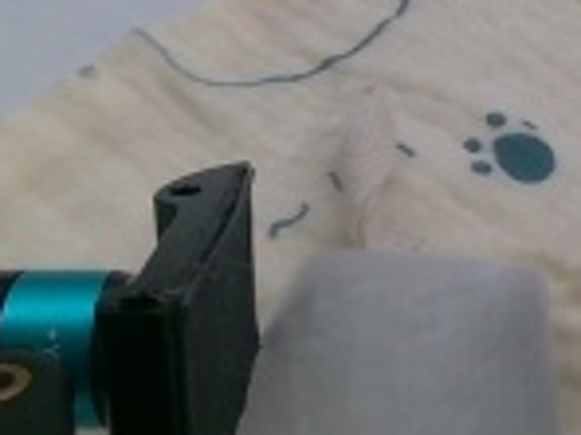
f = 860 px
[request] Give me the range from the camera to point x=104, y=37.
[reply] I'd estimate 170 mm.
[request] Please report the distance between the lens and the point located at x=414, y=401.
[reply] It's 111 mm away.
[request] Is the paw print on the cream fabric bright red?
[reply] No, it's dark blue-green.
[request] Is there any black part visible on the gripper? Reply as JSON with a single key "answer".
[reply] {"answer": "yes"}
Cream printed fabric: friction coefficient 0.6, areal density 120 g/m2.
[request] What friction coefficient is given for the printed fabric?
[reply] The printed fabric's friction coefficient is given as 0.6.
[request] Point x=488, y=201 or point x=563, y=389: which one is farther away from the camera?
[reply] That would be point x=488, y=201.
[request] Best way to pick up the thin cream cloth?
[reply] Pinch a raised fold and lift gently.
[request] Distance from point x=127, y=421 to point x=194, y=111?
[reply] 95 mm or so.
